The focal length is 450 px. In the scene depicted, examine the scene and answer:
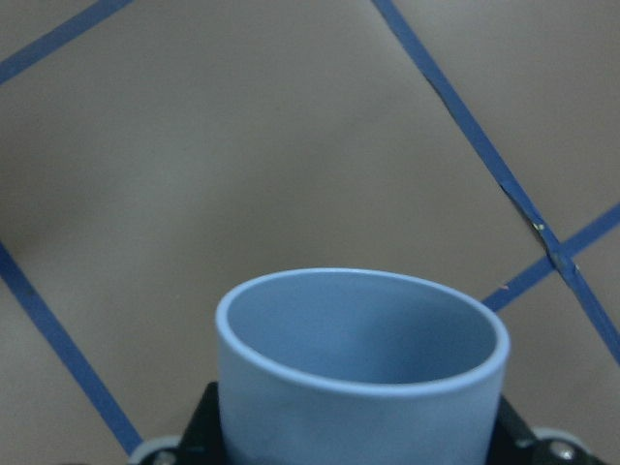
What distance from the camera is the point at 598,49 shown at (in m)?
0.256

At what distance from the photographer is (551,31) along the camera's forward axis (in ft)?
0.833

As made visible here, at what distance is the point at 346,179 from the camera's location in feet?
0.787

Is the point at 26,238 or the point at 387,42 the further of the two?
the point at 387,42

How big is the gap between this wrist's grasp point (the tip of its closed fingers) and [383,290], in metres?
0.043

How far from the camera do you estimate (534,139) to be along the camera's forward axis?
251 millimetres

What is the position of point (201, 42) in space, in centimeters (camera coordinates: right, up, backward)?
(-5.8, 10.1, -23.6)

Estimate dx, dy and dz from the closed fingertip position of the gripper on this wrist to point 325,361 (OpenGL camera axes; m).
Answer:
(-0.007, 0.011, -0.005)

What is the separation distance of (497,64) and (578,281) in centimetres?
12.9

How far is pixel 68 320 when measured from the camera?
0.736 ft

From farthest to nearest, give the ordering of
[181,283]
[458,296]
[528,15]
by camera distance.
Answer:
[528,15] > [181,283] > [458,296]

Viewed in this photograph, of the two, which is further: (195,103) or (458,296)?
(195,103)

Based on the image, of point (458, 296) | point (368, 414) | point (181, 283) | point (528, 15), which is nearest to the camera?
point (368, 414)

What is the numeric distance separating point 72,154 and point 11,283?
0.071 meters

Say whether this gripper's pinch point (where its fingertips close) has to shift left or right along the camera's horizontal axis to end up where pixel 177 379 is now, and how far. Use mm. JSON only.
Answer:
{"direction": "left", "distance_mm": 80}

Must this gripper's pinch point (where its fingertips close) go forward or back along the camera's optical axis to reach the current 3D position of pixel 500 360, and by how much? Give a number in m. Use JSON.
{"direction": "forward", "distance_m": 0.037}

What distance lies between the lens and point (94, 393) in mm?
224

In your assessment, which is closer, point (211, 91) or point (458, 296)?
point (458, 296)

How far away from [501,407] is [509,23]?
0.216 m

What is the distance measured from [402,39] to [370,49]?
0.019m

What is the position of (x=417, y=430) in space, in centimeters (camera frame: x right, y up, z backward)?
(2.4, -4.5, -10.3)

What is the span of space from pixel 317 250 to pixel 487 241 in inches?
3.70

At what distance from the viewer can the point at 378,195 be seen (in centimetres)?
24.1

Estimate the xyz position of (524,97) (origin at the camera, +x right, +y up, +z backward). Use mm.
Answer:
(119, 77, -251)

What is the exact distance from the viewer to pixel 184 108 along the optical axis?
23.4cm

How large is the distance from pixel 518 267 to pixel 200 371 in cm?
17.9

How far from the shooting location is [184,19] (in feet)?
0.773
